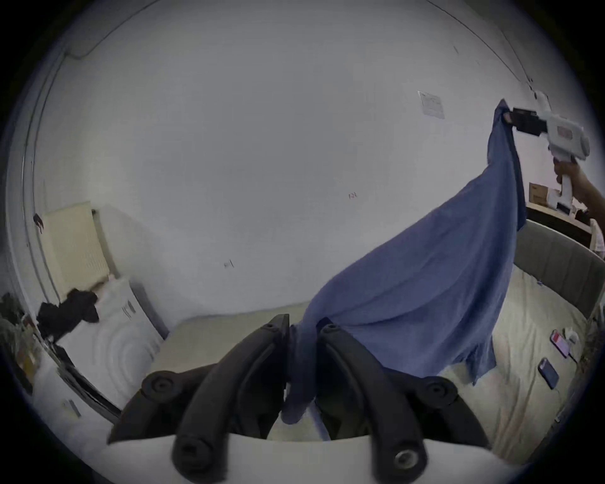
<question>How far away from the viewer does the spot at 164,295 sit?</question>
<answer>~80.3 cm</answer>
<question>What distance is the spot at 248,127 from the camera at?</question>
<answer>~63.4 cm</answer>
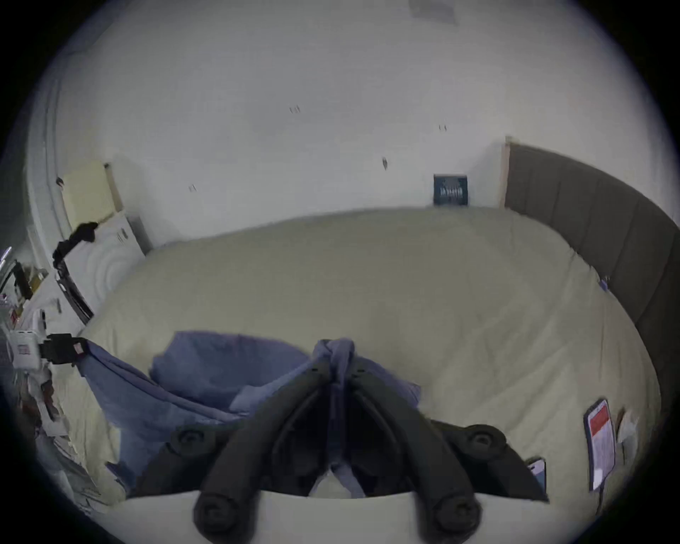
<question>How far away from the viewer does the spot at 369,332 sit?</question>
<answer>~31.8 cm</answer>
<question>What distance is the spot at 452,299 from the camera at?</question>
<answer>~33.9 cm</answer>
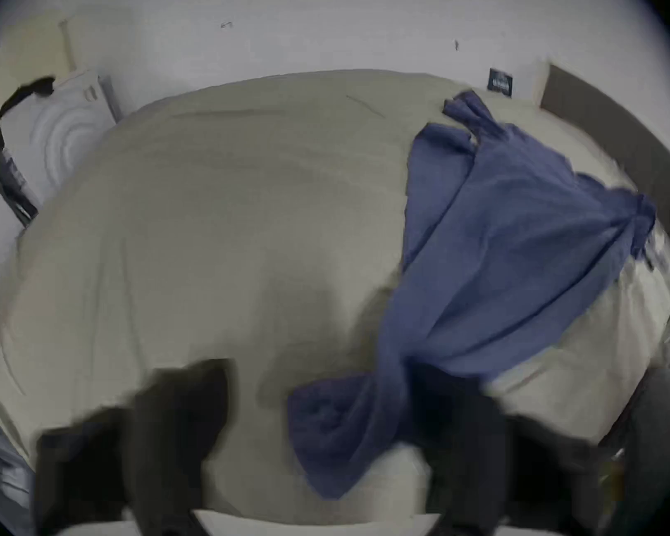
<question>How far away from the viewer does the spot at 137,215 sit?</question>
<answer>~18.4 cm</answer>
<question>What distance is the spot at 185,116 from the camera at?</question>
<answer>~37.8 cm</answer>
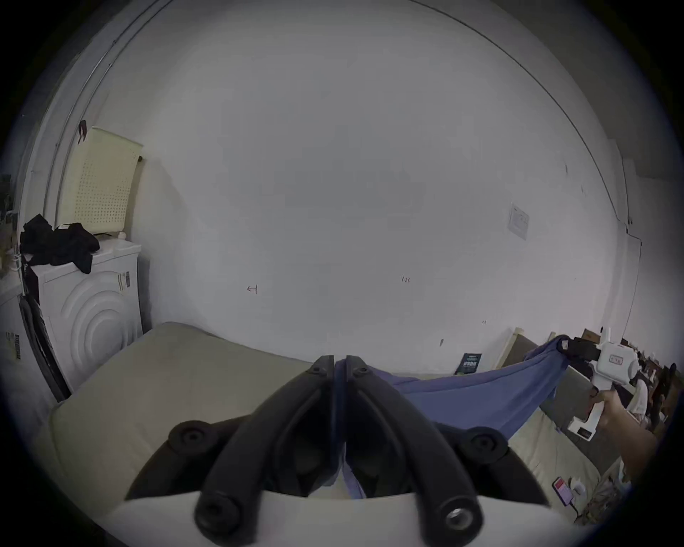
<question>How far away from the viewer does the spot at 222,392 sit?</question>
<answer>~50.8 cm</answer>
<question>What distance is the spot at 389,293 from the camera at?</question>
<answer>~86.7 cm</answer>
